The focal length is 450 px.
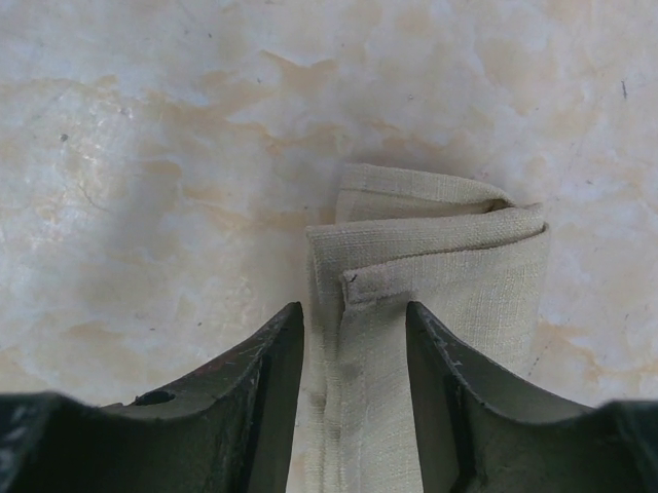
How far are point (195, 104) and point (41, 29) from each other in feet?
0.189

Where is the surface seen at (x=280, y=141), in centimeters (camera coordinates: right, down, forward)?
(-1.8, -4.0, 17.1)

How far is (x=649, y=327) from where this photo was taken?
18.4cm

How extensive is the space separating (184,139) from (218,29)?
0.042 m

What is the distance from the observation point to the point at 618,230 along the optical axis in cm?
17.8

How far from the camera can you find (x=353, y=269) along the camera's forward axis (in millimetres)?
141

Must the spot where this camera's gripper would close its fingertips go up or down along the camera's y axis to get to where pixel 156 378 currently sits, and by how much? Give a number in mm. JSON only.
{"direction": "down", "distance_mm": 31}

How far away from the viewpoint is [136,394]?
184 mm

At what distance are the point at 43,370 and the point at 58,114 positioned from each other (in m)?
0.098

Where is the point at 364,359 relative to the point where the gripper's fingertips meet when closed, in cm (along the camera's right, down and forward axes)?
(0.3, 1.7, 0.2)

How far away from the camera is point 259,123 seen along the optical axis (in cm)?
17.0

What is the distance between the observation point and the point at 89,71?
16.7 cm

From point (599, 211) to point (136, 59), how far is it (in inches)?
7.53

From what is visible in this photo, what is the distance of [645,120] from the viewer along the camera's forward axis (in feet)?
0.566

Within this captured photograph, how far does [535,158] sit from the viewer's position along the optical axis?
17.4cm

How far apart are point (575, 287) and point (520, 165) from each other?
0.058 m

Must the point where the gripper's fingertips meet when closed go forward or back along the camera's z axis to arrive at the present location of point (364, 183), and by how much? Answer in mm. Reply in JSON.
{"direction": "forward", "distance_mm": 20}

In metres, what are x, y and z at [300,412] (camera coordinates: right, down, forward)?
(-0.011, 0.069, 0.186)

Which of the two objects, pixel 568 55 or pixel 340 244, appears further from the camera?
pixel 568 55

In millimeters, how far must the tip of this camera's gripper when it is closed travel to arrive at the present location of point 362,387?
28

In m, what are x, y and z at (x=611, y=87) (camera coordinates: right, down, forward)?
(0.115, -0.065, 0.171)

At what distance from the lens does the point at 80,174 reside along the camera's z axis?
6.76 inches

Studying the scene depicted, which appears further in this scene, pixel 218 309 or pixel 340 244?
pixel 218 309

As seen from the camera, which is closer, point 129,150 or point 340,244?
point 340,244

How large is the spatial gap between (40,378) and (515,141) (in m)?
0.210
